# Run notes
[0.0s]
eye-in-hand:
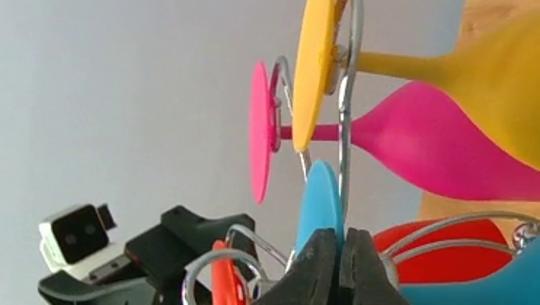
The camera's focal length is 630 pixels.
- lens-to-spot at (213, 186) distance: 88.9 centimeters.
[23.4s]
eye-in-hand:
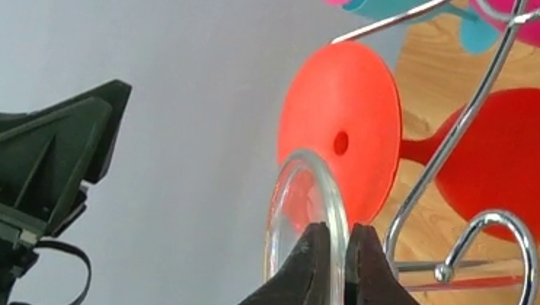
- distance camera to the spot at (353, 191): 22.3 centimeters.
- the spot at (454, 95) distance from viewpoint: 69.6 centimeters.
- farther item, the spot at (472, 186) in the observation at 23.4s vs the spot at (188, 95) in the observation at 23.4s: The spot at (188, 95) in the observation at 23.4s.
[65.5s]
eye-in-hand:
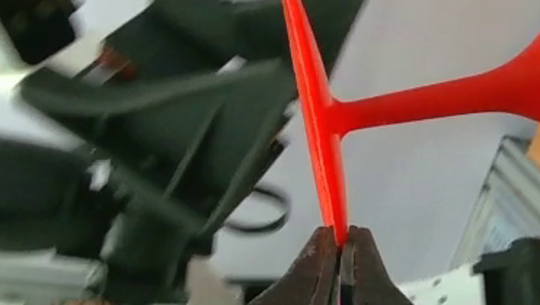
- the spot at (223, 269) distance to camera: 83.5 centimeters.
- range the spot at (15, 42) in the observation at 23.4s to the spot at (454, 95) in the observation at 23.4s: 48.9 centimeters.
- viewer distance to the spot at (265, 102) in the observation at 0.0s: 32.6 centimeters.
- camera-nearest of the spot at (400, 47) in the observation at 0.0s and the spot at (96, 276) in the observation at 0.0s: The spot at (96, 276) in the observation at 0.0s.
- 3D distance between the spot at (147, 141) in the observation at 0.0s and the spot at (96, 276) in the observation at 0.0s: 35.9 centimeters.
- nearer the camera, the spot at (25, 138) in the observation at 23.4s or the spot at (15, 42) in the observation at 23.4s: The spot at (25, 138) in the observation at 23.4s.
